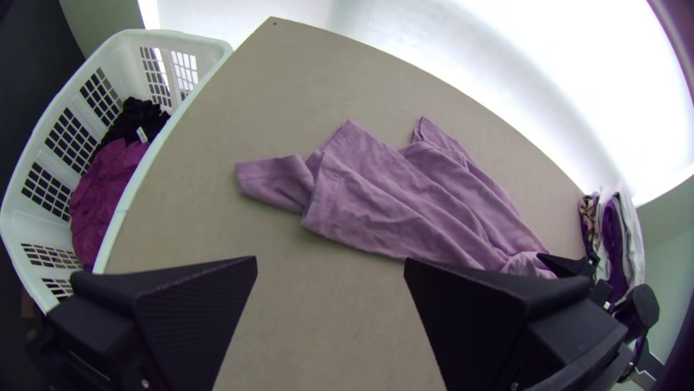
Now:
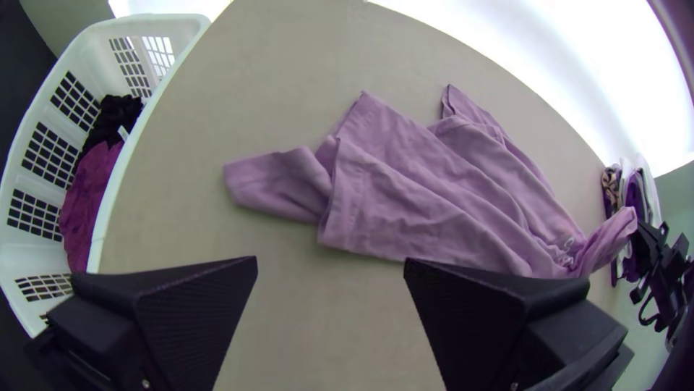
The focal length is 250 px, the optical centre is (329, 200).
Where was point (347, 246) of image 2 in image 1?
[322, 231]
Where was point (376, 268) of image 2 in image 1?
[345, 254]
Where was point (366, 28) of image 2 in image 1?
[358, 67]
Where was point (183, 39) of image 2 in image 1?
[209, 60]
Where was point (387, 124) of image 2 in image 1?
[364, 145]
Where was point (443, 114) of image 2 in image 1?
[413, 139]
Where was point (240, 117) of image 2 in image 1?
[251, 130]
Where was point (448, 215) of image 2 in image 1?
[407, 217]
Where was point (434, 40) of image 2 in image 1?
[416, 79]
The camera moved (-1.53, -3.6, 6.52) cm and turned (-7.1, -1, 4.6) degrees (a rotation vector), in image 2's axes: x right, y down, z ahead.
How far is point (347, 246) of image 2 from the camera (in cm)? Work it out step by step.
Match in image 1: (322, 231)
Lens distortion: small
Without the rotation = (322, 231) rotated by (7.1, 1, -4.6) degrees = (328, 200)
Parallax in y = 200 − 246 = -46 px
Pixels from centre = 200 − 200 = 0 px
Depth = (focal length × move down − pixels from centre × move ahead) / parallax = (250 × (-3.6) − 0 × 6.52) / (-46) = (-900 − 0) / (-46) = -900 / (-46) = 19.6 cm
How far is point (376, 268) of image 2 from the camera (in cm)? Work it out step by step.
Match in image 1: (345, 254)
Lens distortion: small
Without the rotation = (345, 254) rotated by (7.1, 1, -4.6) degrees = (352, 221)
Parallax in y = 221 − 268 = -47 px
Pixels from centre = 221 − 200 = 21 px
Depth = (focal length × move down − pixels from centre × move ahead) / parallax = (250 × (-3.6) − 21 × 6.52) / (-47) = (-900 − 136.92) / (-47) = -1036.92 / (-47) = 22.1 cm
